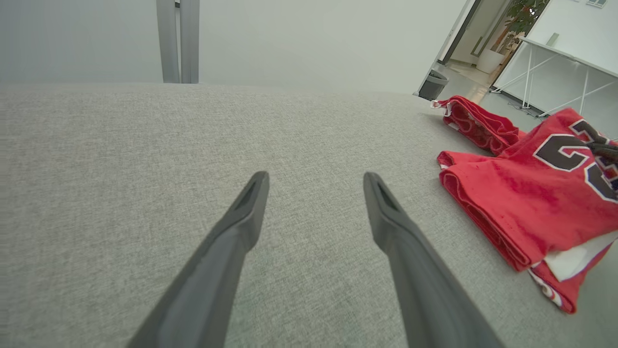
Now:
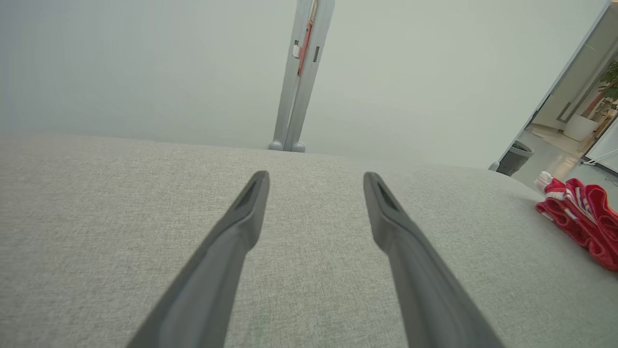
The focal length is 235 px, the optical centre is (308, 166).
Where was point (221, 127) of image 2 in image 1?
[87, 69]
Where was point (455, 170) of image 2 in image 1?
[367, 92]
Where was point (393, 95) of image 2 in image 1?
[305, 19]
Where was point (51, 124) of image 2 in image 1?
out of view
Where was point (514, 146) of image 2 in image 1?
[431, 75]
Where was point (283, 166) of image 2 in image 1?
[136, 92]
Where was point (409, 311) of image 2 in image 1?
on the gripper
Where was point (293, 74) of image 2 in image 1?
out of view
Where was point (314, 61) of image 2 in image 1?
out of view
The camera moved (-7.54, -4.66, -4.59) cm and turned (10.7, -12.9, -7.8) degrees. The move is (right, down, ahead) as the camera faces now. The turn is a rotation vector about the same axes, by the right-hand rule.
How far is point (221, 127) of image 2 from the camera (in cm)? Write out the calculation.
Same point in image 1: (87, 69)
Lens distortion: too large to triangulate
Depth by eye ≈ 60.2 cm
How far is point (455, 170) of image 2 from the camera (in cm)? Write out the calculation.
Same point in image 1: (367, 92)
Lens distortion: small
With the camera's turn undone = (367, 92) rotated by (-10.7, 12.9, 7.8) degrees = (431, 146)
Parallax in x = 431 - 455 = -24 px
Pixels from centre = 431 - 308 = 123 px
Depth = (focal length * move right - pixels from centre * move ahead) / parallax = (235 * (-7.54) - 123 * (-4.59)) / (-24) = (-1771.9 - (-564.57)) / (-24) = -1207.33 / (-24) = 50.3 cm
